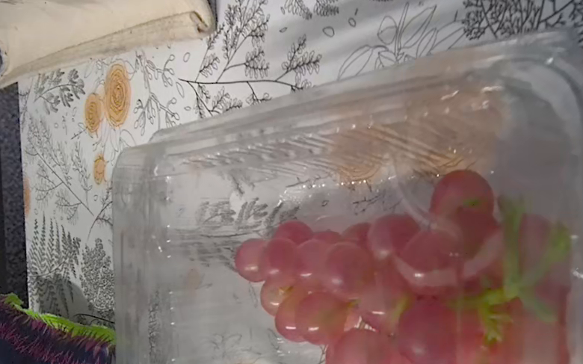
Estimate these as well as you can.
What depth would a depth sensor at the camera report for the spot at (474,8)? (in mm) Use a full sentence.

The spot at (474,8) has a depth from the camera of 172 millimetres.

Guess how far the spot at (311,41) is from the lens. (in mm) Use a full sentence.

The distance between the lens and the spot at (311,41) is 230 millimetres.

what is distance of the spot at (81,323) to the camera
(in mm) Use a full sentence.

The range from the camera to the spot at (81,323) is 417 millimetres.

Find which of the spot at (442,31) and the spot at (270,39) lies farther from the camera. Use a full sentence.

Between the spot at (442,31) and the spot at (270,39), the more distant from the lens is the spot at (270,39).

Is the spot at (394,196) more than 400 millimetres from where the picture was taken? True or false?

false

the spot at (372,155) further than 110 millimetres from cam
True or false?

true

